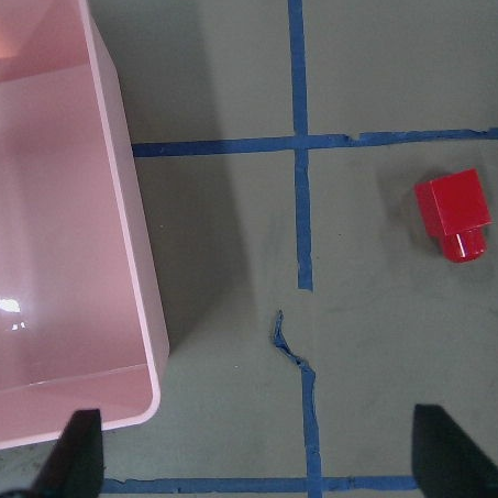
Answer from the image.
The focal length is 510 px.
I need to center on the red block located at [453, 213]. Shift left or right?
Right
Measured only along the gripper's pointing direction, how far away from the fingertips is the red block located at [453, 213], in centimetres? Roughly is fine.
About 17 centimetres
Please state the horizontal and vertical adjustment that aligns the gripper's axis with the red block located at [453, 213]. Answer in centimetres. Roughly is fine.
14 centimetres right, 5 centimetres up
